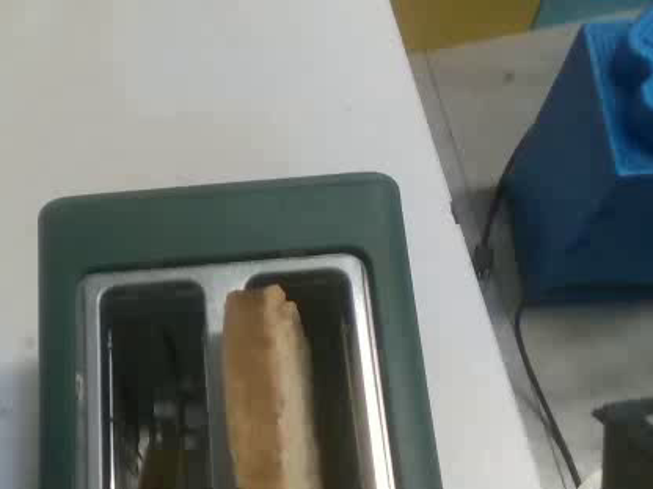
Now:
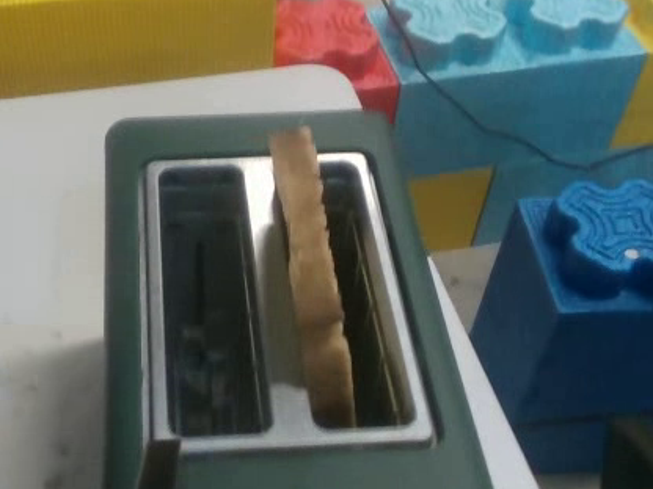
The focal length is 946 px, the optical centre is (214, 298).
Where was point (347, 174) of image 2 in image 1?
[334, 285]
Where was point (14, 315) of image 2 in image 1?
out of view
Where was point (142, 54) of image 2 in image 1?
out of view
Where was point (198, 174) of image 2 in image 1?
[150, 287]
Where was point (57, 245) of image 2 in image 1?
[25, 219]
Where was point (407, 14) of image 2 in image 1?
out of view
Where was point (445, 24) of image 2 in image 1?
out of view
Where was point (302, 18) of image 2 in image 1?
out of view
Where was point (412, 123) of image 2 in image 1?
out of view
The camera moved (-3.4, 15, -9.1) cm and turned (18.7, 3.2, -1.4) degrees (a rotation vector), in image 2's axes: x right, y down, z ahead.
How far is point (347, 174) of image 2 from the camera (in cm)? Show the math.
Match in image 1: (334, 285)
Lens distortion: small
Corrected for the turn = (334, 285) rotated by (-18.7, -3.2, 1.4) degrees = (281, 605)
Shift in y = 605 - 174 = 431 px
Pixels from centre = 605 - 298 = 307 px
Depth = (focal length * move down - pixels from centre * move ahead) / shift = (946 * 15 - 307 * (-9.1)) / 431 = (14190 - (-2793.7)) / 431 = 16983.7 / 431 = 39.4 cm
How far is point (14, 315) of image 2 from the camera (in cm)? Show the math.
Match in image 1: out of view, so can't triangulate
Depth by eye ~ 53.9 cm
